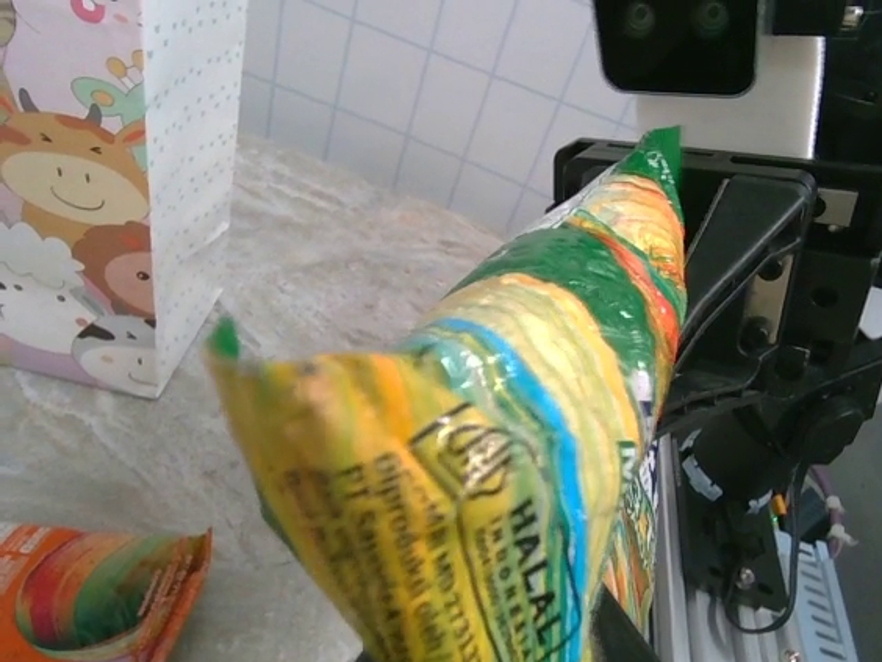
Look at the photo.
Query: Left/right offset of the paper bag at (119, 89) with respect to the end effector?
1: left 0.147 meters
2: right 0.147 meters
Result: 1: left 0.147 meters
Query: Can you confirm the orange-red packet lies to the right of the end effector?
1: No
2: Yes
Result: 1: No
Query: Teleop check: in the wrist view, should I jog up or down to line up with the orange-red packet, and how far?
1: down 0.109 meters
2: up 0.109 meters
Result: 1: down 0.109 meters
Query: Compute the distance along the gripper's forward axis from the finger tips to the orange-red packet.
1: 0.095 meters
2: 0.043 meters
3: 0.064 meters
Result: 1: 0.095 meters
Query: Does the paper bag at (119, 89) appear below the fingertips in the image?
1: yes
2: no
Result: 2: no
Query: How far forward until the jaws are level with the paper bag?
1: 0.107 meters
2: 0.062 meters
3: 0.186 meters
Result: 3: 0.186 meters
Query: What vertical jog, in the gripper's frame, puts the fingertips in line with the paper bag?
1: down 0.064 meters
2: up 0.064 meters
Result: 2: up 0.064 meters
